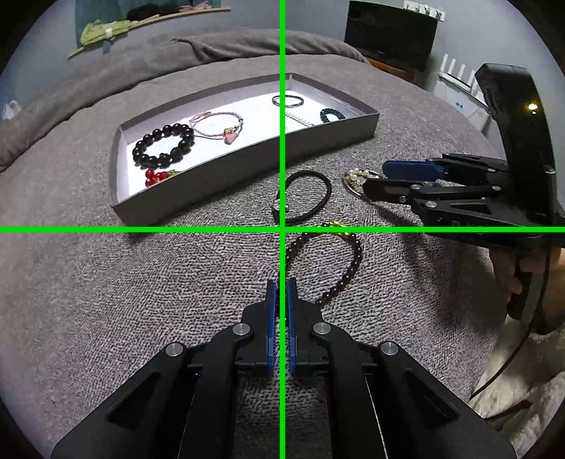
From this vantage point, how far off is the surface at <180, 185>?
Approximately 14.4 centimetres.
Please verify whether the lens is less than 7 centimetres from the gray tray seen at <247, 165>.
no
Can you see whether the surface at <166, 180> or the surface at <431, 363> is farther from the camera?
It's the surface at <166, 180>.
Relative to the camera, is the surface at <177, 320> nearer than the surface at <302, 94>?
yes
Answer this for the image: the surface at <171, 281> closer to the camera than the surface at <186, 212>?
yes
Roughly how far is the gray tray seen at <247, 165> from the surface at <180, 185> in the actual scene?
roughly 5.5 centimetres
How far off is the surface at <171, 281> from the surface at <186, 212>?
Estimated: 5.9 centimetres.
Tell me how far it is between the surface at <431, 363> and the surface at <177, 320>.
Looks like 15.9 centimetres.
